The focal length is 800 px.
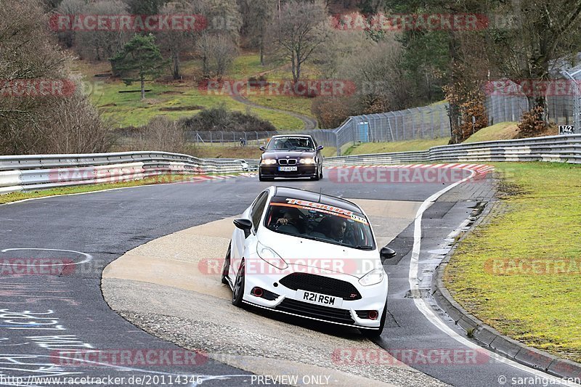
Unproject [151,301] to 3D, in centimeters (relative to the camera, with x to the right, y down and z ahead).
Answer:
(-164, 128, 942)

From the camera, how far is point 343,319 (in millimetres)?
9406

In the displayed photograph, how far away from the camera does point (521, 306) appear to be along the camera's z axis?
1072 centimetres

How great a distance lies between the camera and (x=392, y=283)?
13.1 m

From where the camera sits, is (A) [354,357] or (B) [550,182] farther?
(B) [550,182]

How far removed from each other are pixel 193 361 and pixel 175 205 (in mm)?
14357

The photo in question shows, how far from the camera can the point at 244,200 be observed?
2331 centimetres

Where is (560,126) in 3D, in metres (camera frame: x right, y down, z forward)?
(12.45, -3.08, 36.81)

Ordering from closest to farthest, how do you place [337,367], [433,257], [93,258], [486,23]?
[337,367] → [93,258] → [433,257] → [486,23]

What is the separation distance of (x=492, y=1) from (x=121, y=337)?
44.4 meters

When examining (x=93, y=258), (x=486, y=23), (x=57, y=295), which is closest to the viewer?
(x=57, y=295)

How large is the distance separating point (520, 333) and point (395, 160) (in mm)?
47217

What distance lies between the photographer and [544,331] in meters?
9.35

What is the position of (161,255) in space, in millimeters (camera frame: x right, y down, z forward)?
(-2160, 1034, 13367)

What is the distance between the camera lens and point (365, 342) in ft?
30.7

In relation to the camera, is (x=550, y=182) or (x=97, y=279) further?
(x=550, y=182)

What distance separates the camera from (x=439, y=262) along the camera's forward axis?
14641mm

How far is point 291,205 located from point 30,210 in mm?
9409

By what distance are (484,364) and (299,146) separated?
20748 millimetres

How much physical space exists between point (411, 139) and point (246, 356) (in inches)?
2446

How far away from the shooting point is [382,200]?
933 inches

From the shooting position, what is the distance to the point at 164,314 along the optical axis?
877 cm
